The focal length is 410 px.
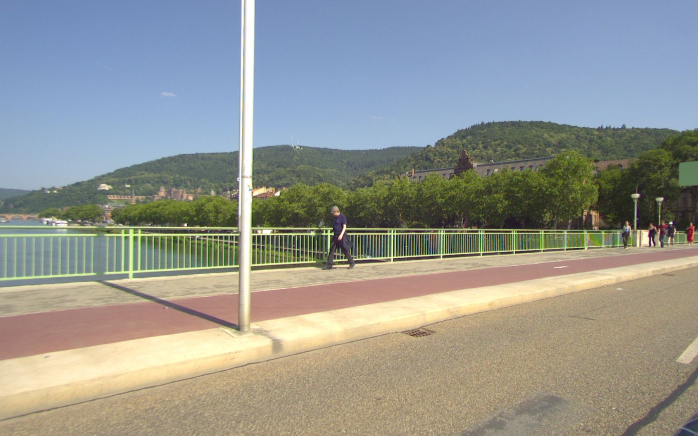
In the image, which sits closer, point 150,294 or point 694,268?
point 150,294

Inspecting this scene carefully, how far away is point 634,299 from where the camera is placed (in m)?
8.41

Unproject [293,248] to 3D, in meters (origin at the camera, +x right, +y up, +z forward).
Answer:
(-1.47, -0.77, 10.91)

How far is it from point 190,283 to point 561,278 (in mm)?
8597

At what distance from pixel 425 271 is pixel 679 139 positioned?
3523 inches

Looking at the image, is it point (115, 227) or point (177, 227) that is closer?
point (115, 227)

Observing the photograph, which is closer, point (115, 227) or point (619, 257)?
point (115, 227)

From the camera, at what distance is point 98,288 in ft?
24.2

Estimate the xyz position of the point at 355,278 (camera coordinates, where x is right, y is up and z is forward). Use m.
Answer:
(0.16, -1.31, 9.14)

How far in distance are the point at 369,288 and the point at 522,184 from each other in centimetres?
7624

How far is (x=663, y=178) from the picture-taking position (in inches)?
2861

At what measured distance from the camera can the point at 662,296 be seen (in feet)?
28.4

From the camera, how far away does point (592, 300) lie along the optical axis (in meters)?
8.16

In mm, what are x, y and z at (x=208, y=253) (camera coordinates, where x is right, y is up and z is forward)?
(-3237, -784, 9553)

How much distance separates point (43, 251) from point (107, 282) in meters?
1.18

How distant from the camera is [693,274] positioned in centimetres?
1312

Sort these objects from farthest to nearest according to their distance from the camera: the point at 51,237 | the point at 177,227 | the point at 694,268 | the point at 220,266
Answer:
the point at 694,268 → the point at 220,266 → the point at 177,227 → the point at 51,237

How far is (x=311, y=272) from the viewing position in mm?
9872

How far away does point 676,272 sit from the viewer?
13.6 meters

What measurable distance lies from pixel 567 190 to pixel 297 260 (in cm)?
7059

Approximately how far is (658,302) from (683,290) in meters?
2.40

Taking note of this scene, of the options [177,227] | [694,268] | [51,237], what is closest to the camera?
[51,237]

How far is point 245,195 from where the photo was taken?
5.07 metres
